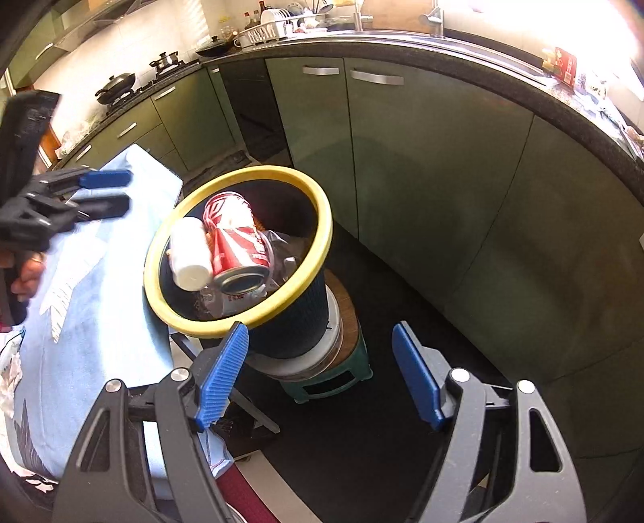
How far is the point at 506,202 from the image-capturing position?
1.055 ft

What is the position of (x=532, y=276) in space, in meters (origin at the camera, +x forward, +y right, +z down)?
(0.341, 0.406, 0.025)

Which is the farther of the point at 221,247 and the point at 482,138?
the point at 482,138

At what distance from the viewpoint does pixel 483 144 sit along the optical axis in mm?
296

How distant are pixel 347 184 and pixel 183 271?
2.109 feet

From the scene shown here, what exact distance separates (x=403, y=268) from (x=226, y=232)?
2.161 ft

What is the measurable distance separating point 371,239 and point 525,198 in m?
0.59

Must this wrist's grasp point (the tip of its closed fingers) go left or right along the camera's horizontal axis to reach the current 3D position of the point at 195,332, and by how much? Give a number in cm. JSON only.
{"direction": "left", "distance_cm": 10.9}

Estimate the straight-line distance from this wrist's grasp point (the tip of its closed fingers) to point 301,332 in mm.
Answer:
197

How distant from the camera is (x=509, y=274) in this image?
395 millimetres

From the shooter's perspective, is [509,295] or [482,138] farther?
[509,295]

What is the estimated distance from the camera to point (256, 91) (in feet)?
2.65

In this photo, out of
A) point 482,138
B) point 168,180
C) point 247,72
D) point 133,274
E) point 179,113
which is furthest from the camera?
point 179,113

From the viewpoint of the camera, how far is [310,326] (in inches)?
12.99

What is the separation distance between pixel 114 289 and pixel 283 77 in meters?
0.75

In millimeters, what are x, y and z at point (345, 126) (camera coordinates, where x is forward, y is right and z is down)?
(567, 66, -353)

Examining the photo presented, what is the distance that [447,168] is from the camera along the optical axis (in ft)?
1.30

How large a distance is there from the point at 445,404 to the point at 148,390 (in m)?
0.10

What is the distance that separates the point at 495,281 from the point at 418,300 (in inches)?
15.49

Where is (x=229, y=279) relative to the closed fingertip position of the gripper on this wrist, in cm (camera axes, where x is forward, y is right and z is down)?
(10.5, -9.0, -2.1)

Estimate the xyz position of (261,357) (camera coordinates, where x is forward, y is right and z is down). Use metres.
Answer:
(0.417, -0.104, 0.170)

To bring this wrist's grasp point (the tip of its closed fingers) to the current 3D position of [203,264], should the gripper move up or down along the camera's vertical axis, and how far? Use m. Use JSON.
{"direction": "up", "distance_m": 0.036}

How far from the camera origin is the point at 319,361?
415 millimetres

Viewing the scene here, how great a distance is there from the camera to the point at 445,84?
0.28m

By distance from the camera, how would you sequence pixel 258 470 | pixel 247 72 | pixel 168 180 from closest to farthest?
pixel 168 180 < pixel 258 470 < pixel 247 72

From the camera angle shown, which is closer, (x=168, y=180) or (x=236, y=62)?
(x=168, y=180)

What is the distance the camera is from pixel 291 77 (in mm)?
581
